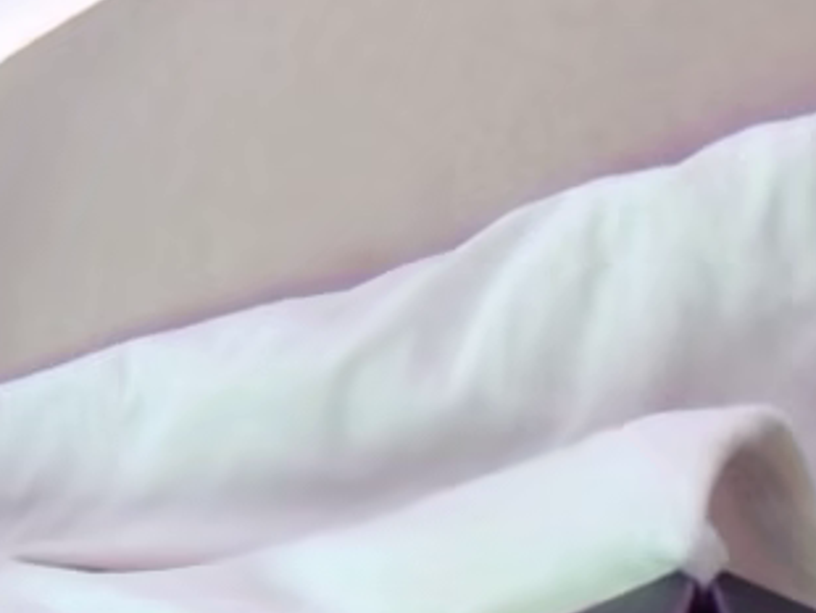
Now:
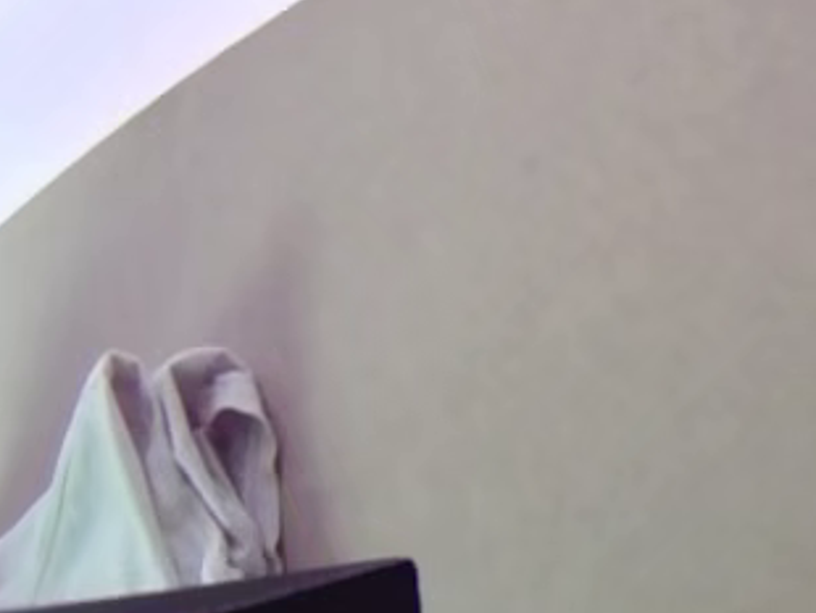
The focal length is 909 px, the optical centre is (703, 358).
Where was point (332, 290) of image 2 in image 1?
[333, 220]
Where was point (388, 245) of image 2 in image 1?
[404, 181]
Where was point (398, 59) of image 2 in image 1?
out of view
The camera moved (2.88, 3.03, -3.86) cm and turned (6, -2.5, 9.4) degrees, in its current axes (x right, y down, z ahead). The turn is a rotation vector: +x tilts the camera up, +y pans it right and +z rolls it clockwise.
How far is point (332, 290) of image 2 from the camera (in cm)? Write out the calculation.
Match in image 1: (333, 220)
Lens distortion: too large to triangulate
Depth: about 33.6 cm
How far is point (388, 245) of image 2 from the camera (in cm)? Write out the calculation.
Match in image 1: (404, 181)
Lens distortion: too large to triangulate
Depth: about 32.8 cm
